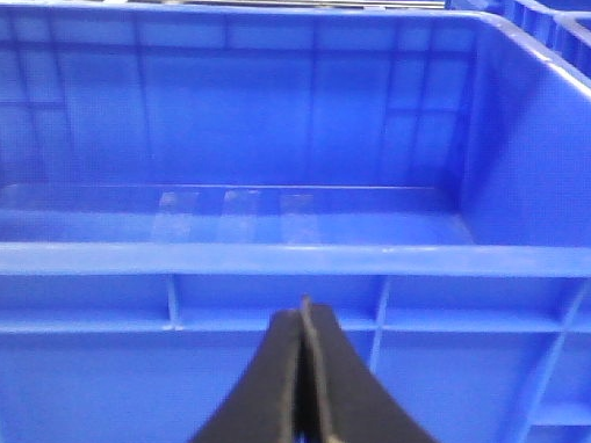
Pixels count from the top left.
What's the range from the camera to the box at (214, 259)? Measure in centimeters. 17.6
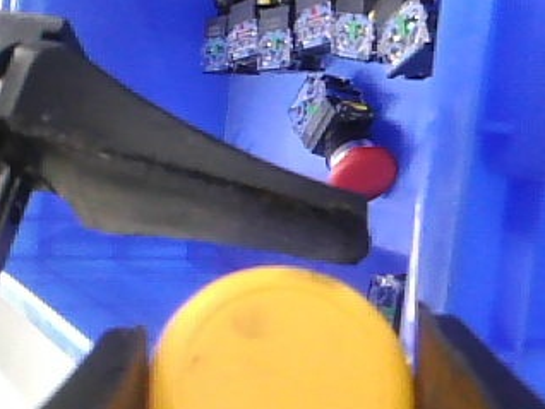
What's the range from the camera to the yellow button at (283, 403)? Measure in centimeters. 11.4
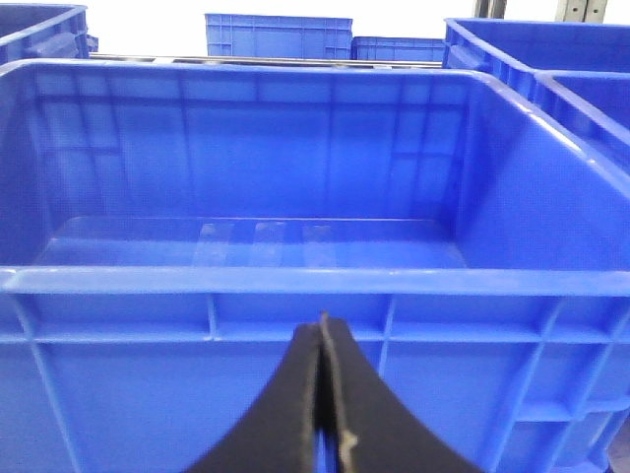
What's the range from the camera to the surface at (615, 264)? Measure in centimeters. 25.4
